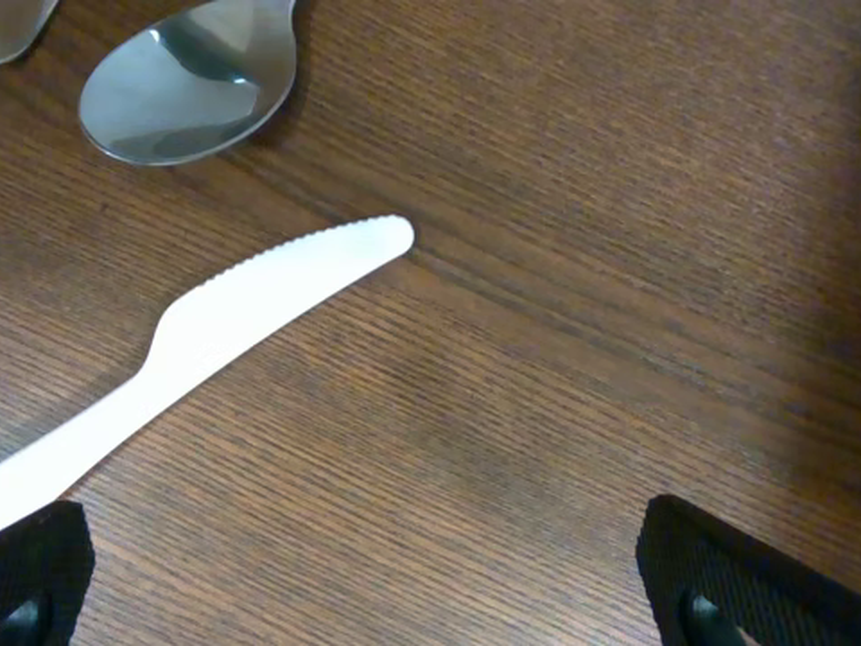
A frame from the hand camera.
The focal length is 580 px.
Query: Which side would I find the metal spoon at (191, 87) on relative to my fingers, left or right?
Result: Hmm, left.
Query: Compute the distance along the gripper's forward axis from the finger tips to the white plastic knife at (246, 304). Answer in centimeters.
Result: About 7.6 cm along the axis.
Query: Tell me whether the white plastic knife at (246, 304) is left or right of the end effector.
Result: Should be left.
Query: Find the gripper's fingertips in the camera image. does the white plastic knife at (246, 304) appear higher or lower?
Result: The white plastic knife at (246, 304) is higher in the camera image.
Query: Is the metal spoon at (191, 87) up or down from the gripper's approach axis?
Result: Move the gripper up.
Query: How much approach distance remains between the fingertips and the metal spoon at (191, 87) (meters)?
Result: Estimated 0.091 m.
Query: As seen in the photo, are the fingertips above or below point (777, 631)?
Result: In the photo, the fingertips are above point (777, 631).
